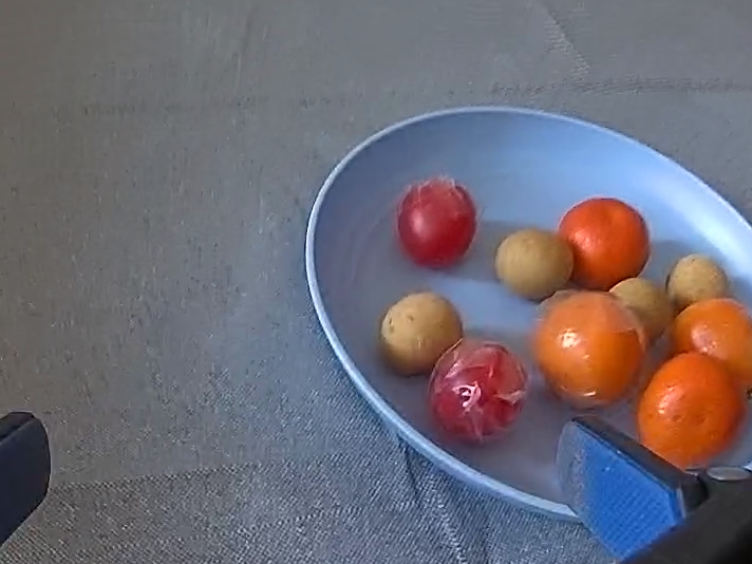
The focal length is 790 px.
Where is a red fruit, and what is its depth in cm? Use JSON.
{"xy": [433, 217], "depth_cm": 28.9}
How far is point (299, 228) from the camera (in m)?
0.31
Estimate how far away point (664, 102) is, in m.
0.42
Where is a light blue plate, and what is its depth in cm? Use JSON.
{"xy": [527, 164], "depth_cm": 34.0}
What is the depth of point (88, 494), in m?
0.22
